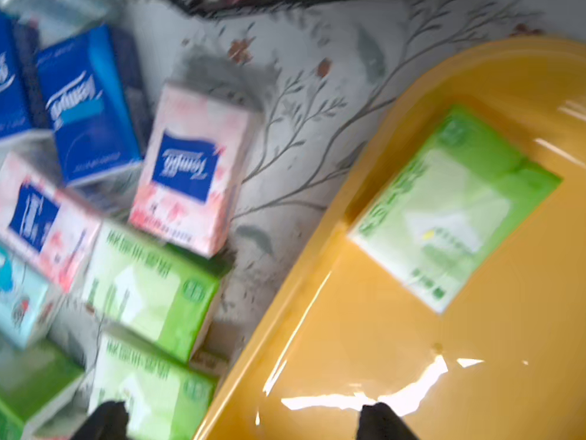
**Question:** If a depth map placed the green packet at (470, 187) at the distance where the pink packet at (35, 216) really is, would the mapped distance for the green packet at (470, 187) be too low or too high?
(1) too high
(2) too low
**Answer:** (1) too high

**Question:** Would a depth camera at this viewpoint give the pink packet at (35, 216) a greater depth reading than the green packet at (470, 187)?
(1) no
(2) yes
**Answer:** (2) yes

**Question:** Suppose a pointer is wrongly resting on the pink packet at (35, 216) instead of the green packet at (470, 187). To fix it, should it slide left or right in the picture?
(1) left
(2) right
**Answer:** (2) right

**Question:** Which way, left or right, would the pink packet at (35, 216) travel in the picture if someone kicked it straight away from the green packet at (470, 187)?
(1) left
(2) right
**Answer:** (1) left

